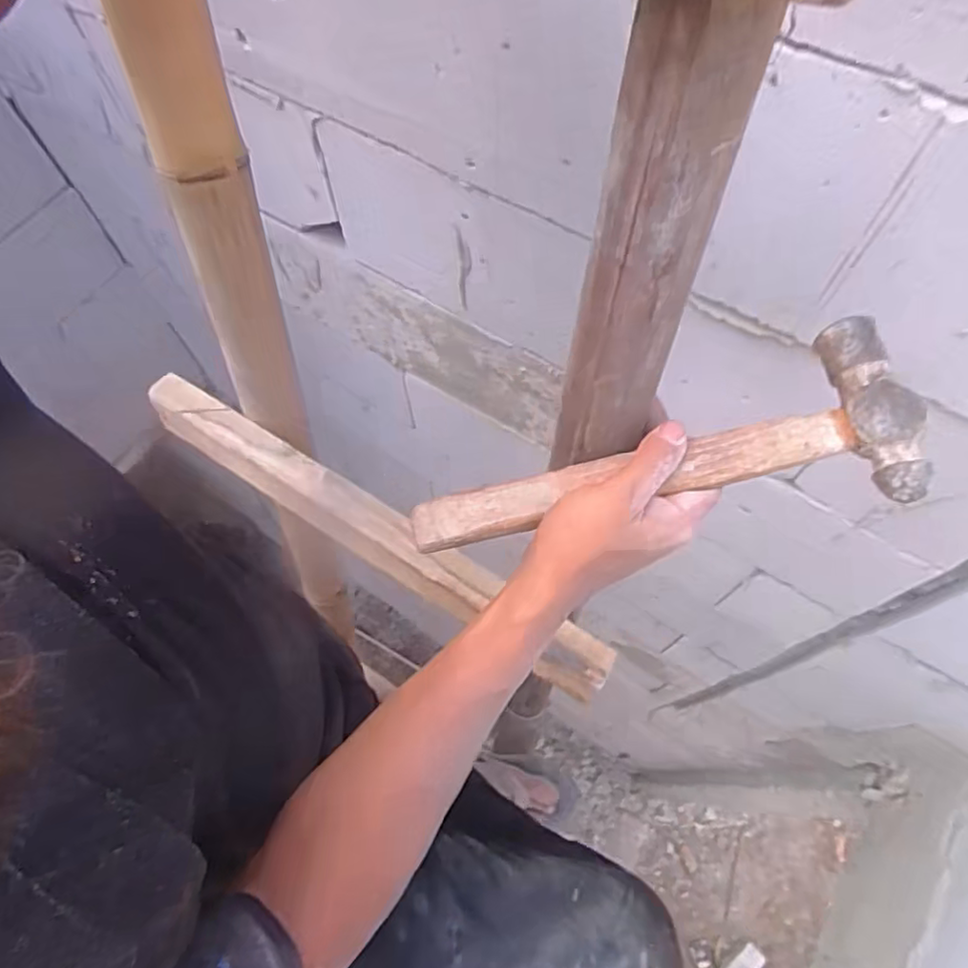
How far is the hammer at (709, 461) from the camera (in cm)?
38.4
